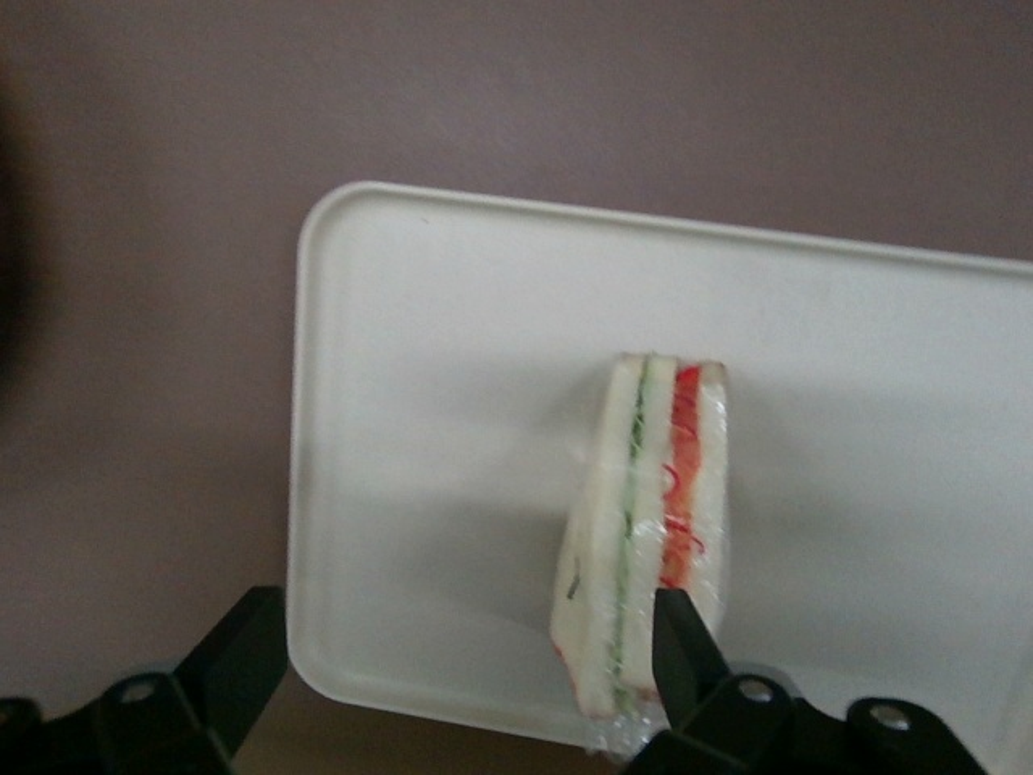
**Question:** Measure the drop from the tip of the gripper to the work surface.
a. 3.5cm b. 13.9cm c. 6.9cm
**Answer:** b

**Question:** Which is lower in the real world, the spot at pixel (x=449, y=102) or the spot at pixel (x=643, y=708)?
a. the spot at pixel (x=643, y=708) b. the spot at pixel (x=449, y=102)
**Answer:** b

